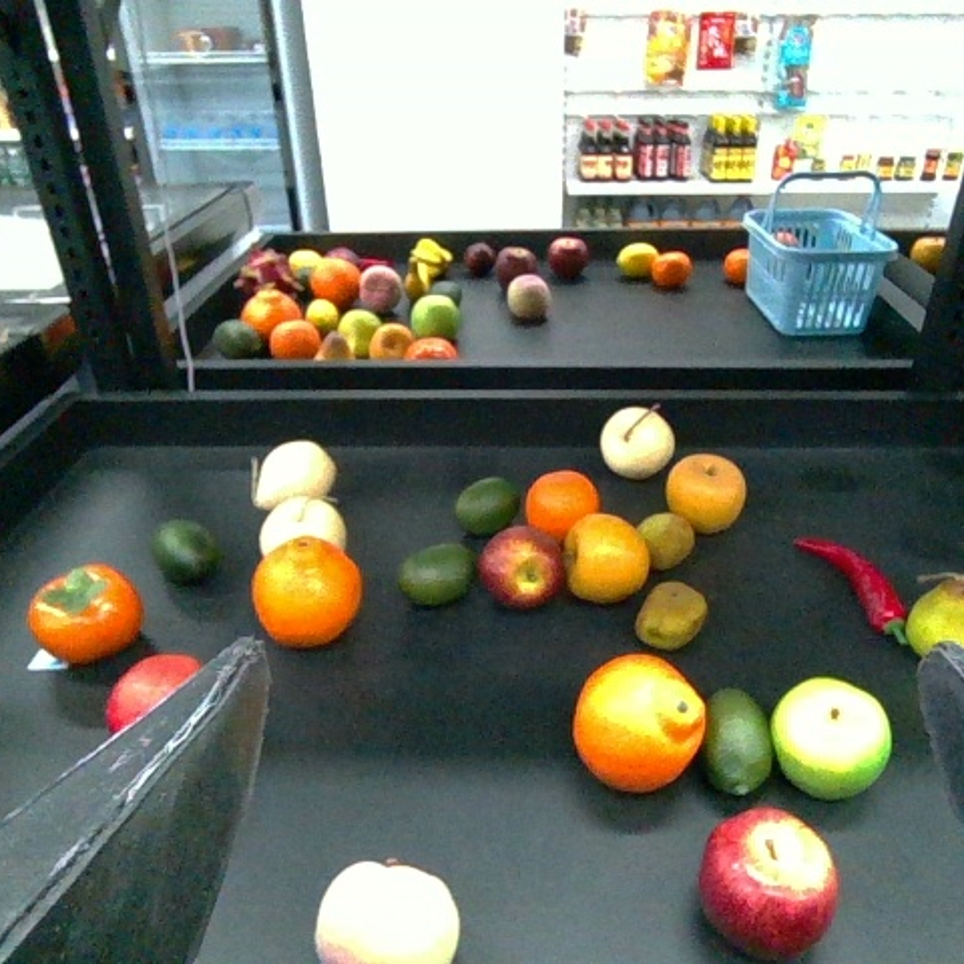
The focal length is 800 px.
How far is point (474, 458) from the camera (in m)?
1.012
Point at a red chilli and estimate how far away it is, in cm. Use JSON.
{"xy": [872, 583], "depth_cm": 76.3}
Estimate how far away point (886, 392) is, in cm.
109.2
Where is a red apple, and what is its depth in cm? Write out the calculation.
Location: (764, 880)
Opposite edges: (699, 882), (838, 882)
Apparent size = 838 − 699 = 139 px
Actual size ≈ 8.1 cm
Distance = focal length × actual size / apparent size = 800 × 8.1 / 139 = 46.6 cm
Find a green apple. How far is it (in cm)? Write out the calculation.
Location: (828, 738)
Opposite edges: (831, 677), (831, 800)
Apparent size = 800 − 677 = 123 px
Actual size ≈ 8.8 cm
Distance = focal length × actual size / apparent size = 800 × 8.8 / 123 = 57.2 cm
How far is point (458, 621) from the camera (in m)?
0.751
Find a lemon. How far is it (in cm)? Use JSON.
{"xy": [637, 262], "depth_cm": 168.1}
